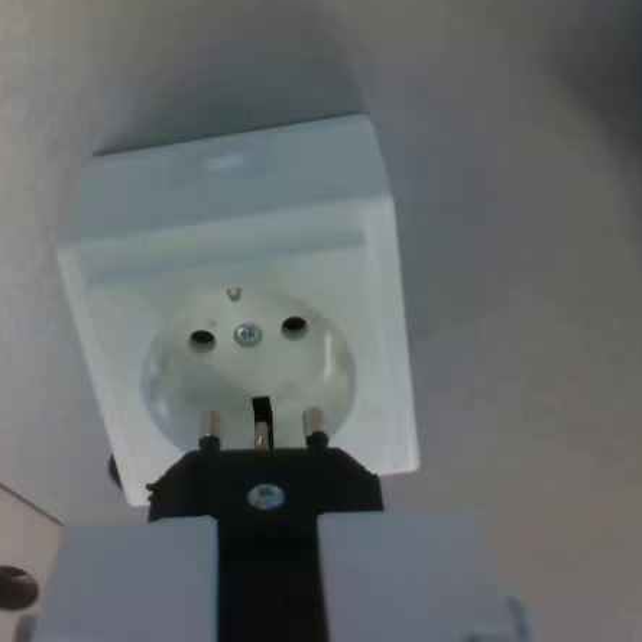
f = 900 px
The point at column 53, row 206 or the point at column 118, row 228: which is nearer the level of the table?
point at column 53, row 206
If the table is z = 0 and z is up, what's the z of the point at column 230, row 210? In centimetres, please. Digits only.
4.0
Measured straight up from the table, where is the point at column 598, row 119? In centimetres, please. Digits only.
0.0
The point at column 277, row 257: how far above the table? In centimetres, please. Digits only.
4.8
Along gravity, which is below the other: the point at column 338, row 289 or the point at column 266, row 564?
point at column 338, row 289
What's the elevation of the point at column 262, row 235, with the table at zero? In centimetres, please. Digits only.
4.6
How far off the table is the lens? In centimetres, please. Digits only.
18.6
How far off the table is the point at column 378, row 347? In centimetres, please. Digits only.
4.8
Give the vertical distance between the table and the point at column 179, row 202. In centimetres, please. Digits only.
3.4
